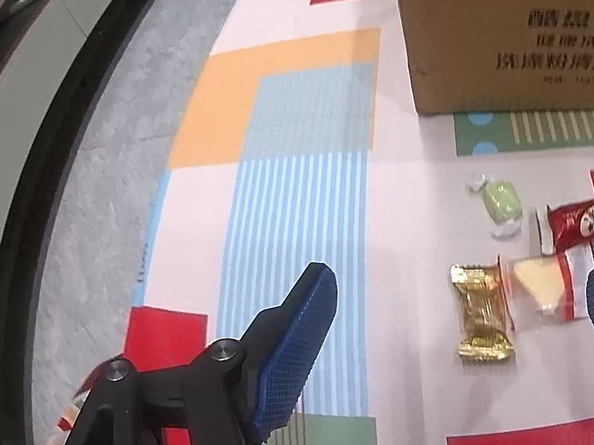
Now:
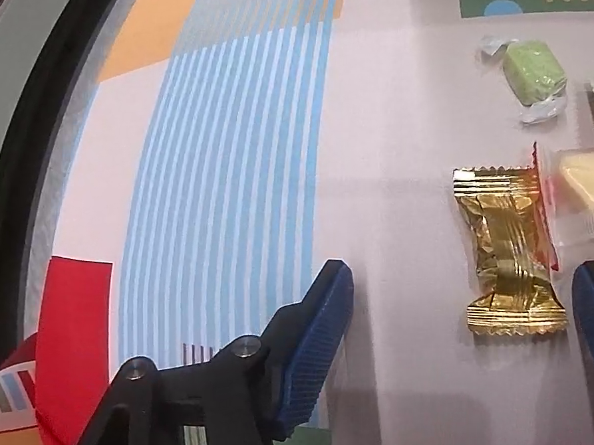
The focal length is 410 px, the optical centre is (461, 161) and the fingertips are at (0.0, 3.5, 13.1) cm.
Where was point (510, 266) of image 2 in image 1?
[482, 322]
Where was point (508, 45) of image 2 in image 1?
[486, 184]
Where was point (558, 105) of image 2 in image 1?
[516, 225]
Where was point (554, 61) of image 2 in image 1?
[515, 195]
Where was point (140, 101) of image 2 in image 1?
[215, 195]
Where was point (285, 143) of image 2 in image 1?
[342, 246]
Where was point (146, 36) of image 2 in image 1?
[211, 137]
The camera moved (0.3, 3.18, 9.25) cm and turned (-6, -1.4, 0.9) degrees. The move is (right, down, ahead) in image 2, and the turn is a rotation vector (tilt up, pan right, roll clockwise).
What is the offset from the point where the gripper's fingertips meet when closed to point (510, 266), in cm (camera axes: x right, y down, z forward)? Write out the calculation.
Match in image 1: (482, 322)
Lens distortion: too large to triangulate
Estimated depth ~ 11.4 cm
Right of the camera = (x - centre x) * depth / focal length = (510 - 461) * 11.4 / 410 = 1.4 cm
Down from the camera = (y - centre y) * depth / focal length = (266 - 161) * 11.4 / 410 = 2.9 cm
From the fingertips = (right, down, depth) - fingertips = (1.4, 2.9, 11.4) - (0.0, 3.5, 13.1) = (1.4, -0.6, -1.7) cm
Would the fingertips close on that exact spot? yes
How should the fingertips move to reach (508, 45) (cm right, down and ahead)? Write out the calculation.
Match in image 1: (486, 184)
Lens distortion: small
Corrected for the turn = (486, 184) rotated by (6, 1.4, -0.9) degrees = (496, 141)
Disparity in y = 141 - 45 = 96 px
Pixels from centre = 141 - 161 = -20 px
Depth = (focal length * move down - pixels from centre * move ahead) / disparity = (410 * 3.18 - (-20) * 9.25) / 96 = (1303.8 - (-185)) / 96 = 1488.8 / 96 = 15.5 cm
Right of the camera = (x - centre x) * depth / focal length = (508 - 461) * 15.5 / 410 = 1.8 cm
Down from the camera = (y - centre y) * depth / focal length = (45 - 161) * 15.5 / 410 = -4.4 cm
From the fingertips = (right, down, depth) - fingertips = (1.8, -4.4, 15.5) - (0.0, 3.5, 13.1) = (1.8, -7.9, 2.4) cm
Would the fingertips close on that exact spot? no
